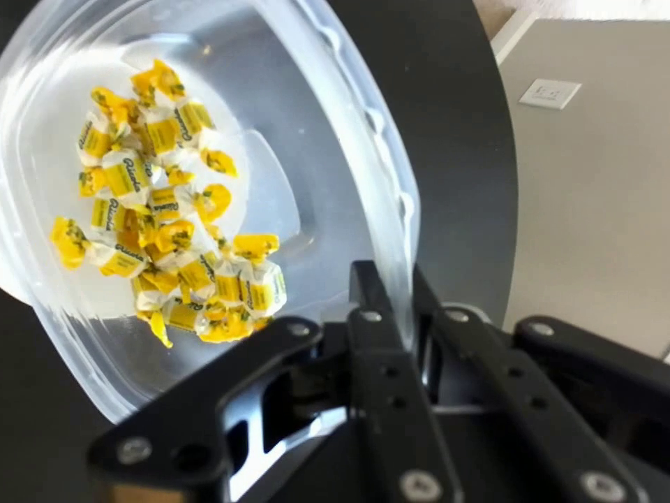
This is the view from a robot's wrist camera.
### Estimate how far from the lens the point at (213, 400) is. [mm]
94 millimetres

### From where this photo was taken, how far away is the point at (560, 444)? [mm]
79 millimetres

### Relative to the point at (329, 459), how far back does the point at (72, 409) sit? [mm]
320 millimetres

